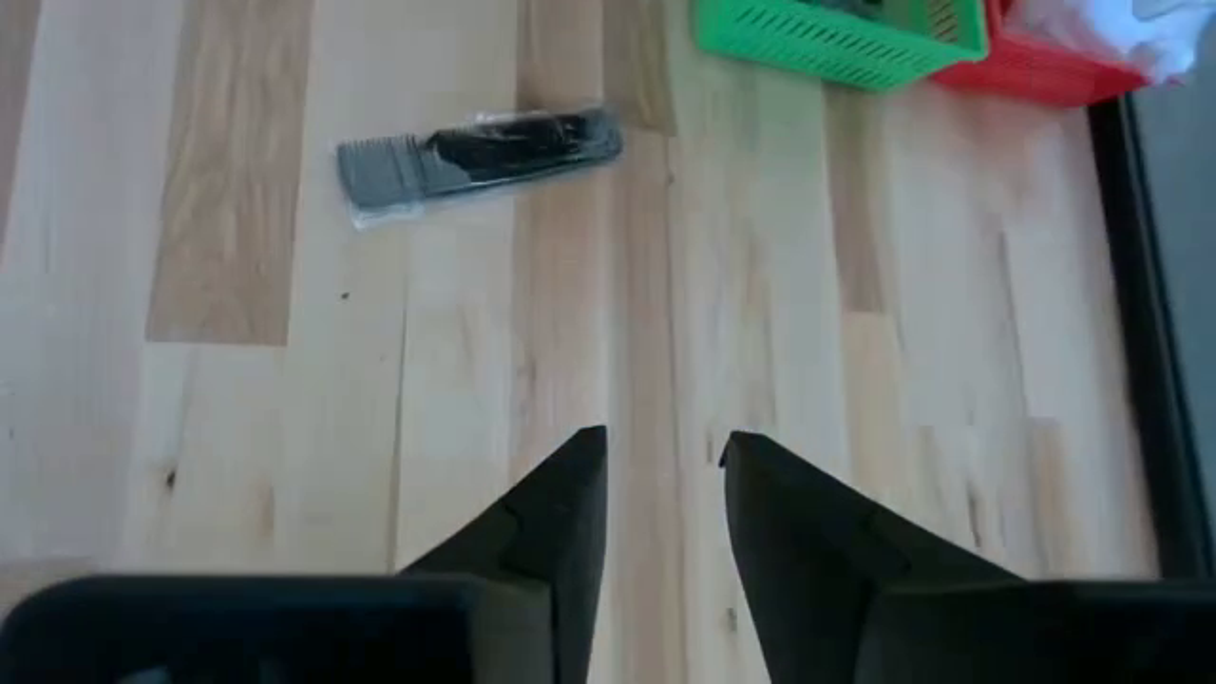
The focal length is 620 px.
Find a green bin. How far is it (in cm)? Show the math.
Pixel: (876, 54)
Edge pixels: (702, 44), (987, 44)
Size in pixels = 987 - 702 = 285 px
Physical size ~ 14.7 cm
Depth = focal length * physical size / size in pixels = 620 * 14.7 / 285 = 32.0 cm
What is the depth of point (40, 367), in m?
0.21
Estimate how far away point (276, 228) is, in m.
0.24
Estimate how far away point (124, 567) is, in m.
0.21
